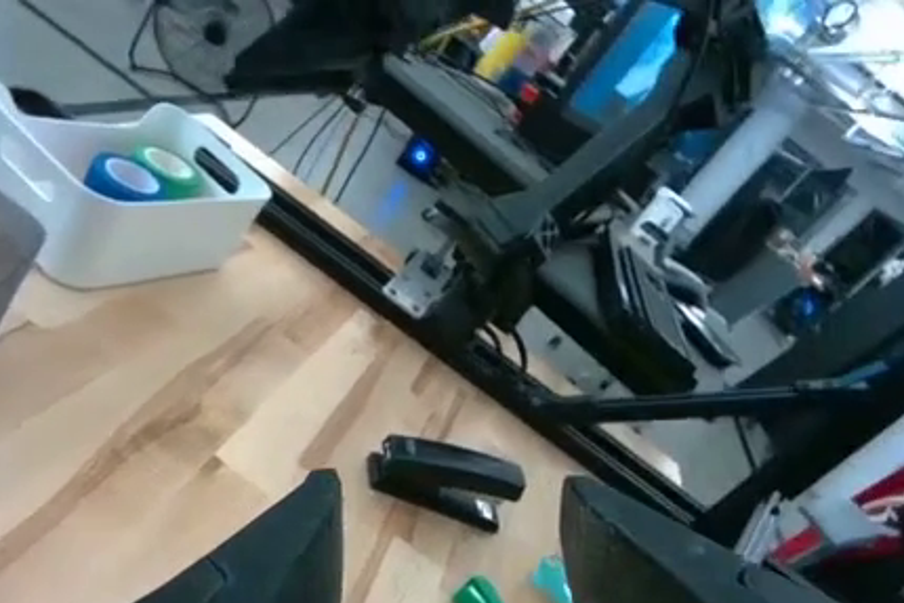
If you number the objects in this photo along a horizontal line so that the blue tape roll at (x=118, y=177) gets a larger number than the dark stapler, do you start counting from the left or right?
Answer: right
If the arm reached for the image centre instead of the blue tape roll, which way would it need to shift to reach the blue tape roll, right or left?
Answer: left
